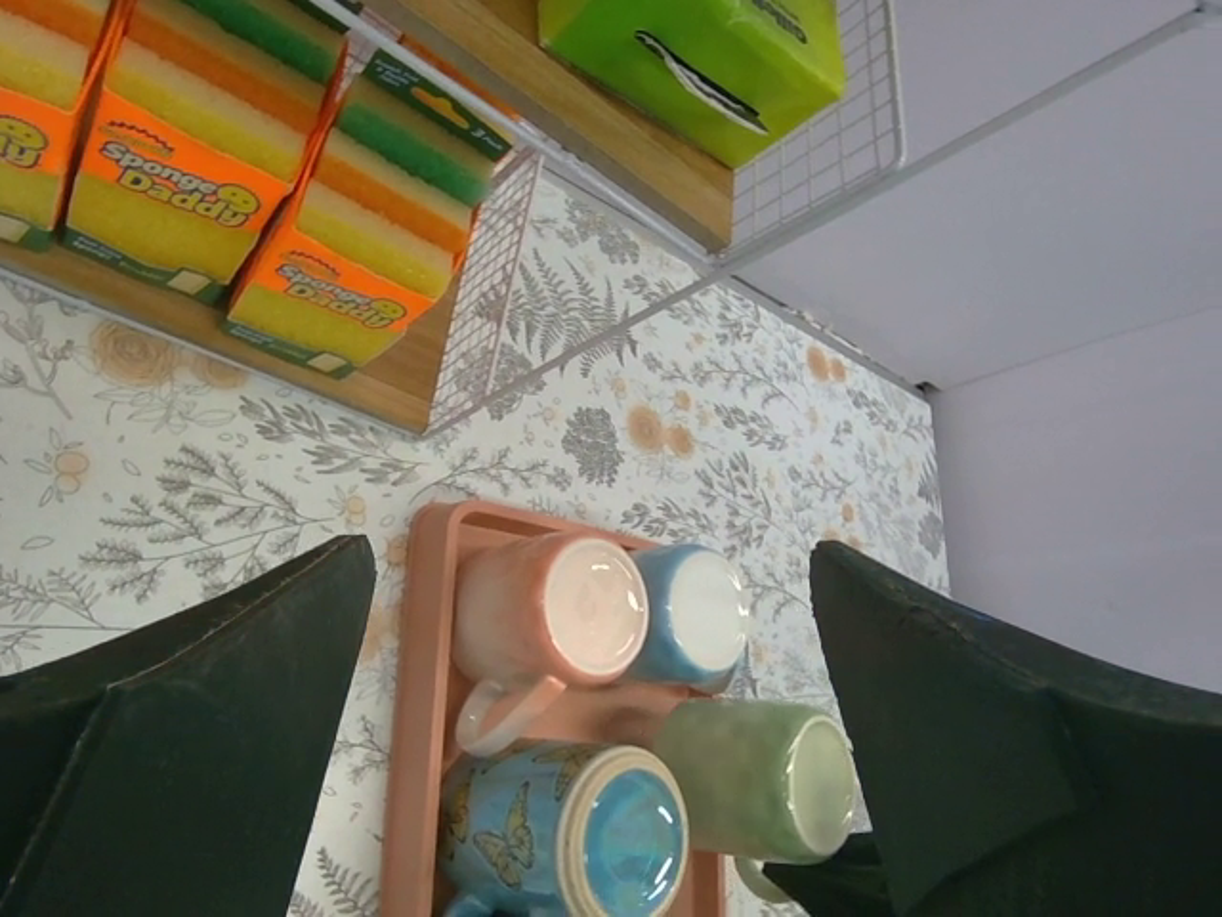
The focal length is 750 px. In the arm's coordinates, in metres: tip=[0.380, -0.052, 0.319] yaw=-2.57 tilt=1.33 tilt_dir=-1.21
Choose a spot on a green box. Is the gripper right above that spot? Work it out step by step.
Green box: pixel (732, 71)
Spot straight below the gripper: (187, 669)
Gap right in the image ≈ 0.059 m
Gap up in the image ≈ 0.177 m
Image right, in the arm's axes = (cos(yaw), sin(yaw)) = (cos(-2.57), sin(-2.57)) = (-0.841, -0.541)
Image up, in the arm's axes = (-sin(yaw), cos(yaw)) = (0.541, -0.841)
Move = gap right × image right + gap up × image up = 0.059 × (-0.841, -0.541) + 0.177 × (0.541, -0.841) = (0.046, -0.181) m
Goal = tip + move = (0.380, -0.052) + (0.046, -0.181) = (0.426, -0.233) m
Distance to move = √(0.046² + (-0.181)²) = 0.187 m
Lined up (within 0.02 m)? 0.187 ≥ 0.02, so no
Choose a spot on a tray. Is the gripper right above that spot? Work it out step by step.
Tray: pixel (447, 530)
Spot straight below the gripper: (187, 669)
Gap right in the image ≈ 0.111 m
Gap up in the image ≈ 0.084 m
Image right, in the arm's axes = (cos(yaw), sin(yaw)) = (cos(-2.57), sin(-2.57)) = (-0.841, -0.541)
Image up, in the arm's axes = (-sin(yaw), cos(yaw)) = (0.541, -0.841)
Move = gap right × image right + gap up × image up = 0.111 × (-0.841, -0.541) + 0.084 × (0.541, -0.841) = (-0.048, -0.131) m
Goal = tip + move = (0.380, -0.052) + (-0.048, -0.131) = (0.332, -0.183) m
Distance to move = √((-0.048)² + (-0.131)²) = 0.140 m
Lined up (within 0.02 m)? 0.140 ≥ 0.02, so no
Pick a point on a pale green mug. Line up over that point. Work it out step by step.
Pale green mug: pixel (760, 768)
Spot straight below the gripper: (187, 669)
Gap right in the image ≈ 0.247 m
Gap up in the image ≈ -0.041 m
Image right, in the arm's axes = (cos(yaw), sin(yaw)) = (cos(-2.57), sin(-2.57)) = (-0.841, -0.541)
Image up, in the arm's axes = (-sin(yaw), cos(yaw)) = (0.541, -0.841)
Move = gap right × image right + gap up × image up = 0.247 × (-0.841, -0.541) + (-0.041) × (0.541, -0.841) = (-0.230, -0.099) m
Goal = tip + move = (0.380, -0.052) + (-0.230, -0.099) = (0.150, -0.151) m
Distance to move = √((-0.230)² + (-0.099)²) = 0.250 m
Already lined up (within 0.02 m)? 0.250 ≥ 0.02, so no
